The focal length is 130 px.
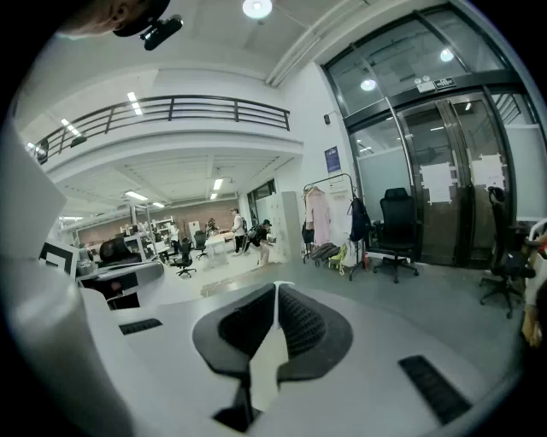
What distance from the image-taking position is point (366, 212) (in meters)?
1.604

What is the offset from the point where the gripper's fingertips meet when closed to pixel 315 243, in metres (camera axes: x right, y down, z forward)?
(0.704, 0.382, 2.215)

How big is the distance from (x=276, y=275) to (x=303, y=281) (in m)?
0.658

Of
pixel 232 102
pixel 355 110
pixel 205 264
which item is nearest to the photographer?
pixel 355 110

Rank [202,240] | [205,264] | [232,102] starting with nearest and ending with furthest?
[232,102]
[205,264]
[202,240]

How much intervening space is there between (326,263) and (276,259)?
1.559m

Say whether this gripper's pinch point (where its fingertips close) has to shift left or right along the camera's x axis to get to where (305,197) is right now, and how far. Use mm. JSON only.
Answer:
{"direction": "right", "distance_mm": 511}

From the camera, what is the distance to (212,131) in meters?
1.824

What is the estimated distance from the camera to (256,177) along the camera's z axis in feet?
15.936

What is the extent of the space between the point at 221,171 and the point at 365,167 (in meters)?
3.841

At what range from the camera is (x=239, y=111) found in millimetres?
2267

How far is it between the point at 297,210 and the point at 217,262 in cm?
317.8

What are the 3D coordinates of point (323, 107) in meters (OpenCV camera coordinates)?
(0.929, -2.308, 2.079)

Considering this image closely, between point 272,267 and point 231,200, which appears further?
point 231,200

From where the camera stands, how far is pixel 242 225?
4.404 metres

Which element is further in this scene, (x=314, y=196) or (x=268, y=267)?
(x=268, y=267)

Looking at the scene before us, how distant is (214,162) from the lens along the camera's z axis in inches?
117.17

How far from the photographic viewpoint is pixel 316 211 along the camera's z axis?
2261 millimetres

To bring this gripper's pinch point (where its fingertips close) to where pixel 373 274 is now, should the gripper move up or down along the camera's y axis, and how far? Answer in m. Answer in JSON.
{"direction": "down", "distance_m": 0.783}

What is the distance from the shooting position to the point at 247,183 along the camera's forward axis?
5.307 m

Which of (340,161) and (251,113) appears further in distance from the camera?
(251,113)

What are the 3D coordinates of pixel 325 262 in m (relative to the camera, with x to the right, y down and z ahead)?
(0.973, 0.875, 2.523)

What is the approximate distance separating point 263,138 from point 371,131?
82.21 inches

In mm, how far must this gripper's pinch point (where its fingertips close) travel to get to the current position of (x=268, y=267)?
3040

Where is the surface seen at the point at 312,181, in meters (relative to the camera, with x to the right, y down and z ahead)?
(0.780, -0.887, 2.828)

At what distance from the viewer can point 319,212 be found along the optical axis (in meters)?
2.294

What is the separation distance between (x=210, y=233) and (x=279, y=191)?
3.275 m
